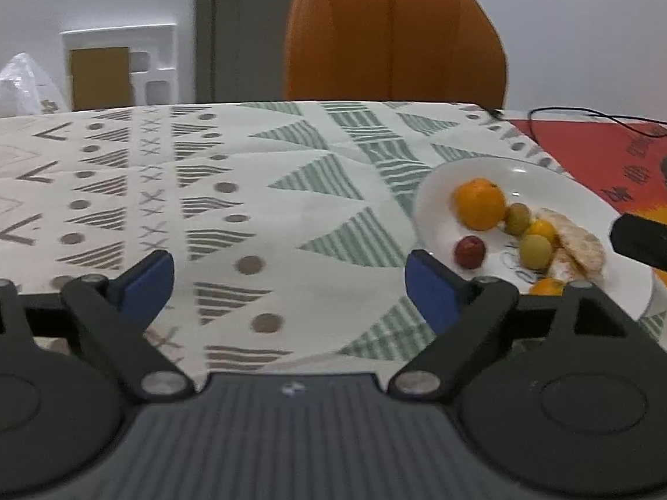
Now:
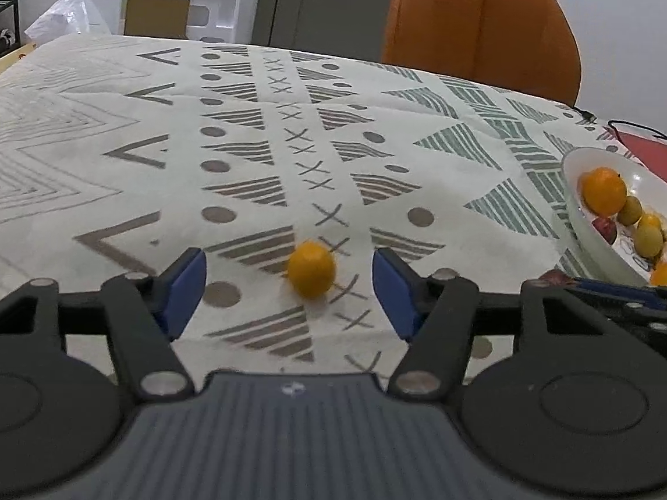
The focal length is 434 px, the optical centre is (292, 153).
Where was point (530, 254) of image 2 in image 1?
[368, 289]
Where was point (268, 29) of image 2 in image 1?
[209, 64]
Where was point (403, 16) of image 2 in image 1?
[298, 45]
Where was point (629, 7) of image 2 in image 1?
out of view
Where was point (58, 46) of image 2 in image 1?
out of view
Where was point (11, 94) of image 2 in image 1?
out of view
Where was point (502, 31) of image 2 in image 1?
[415, 37]
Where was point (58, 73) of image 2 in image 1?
out of view
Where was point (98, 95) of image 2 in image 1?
out of view
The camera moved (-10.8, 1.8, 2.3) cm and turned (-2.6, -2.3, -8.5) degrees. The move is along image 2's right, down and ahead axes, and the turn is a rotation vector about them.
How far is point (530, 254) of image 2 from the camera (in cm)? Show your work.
Match in image 1: (368, 289)
Lens distortion: too large to triangulate
Depth by eye ~ 25.2 cm
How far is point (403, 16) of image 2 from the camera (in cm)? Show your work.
Match in image 1: (298, 45)
Lens distortion: too large to triangulate
Depth by eye ~ 63.7 cm
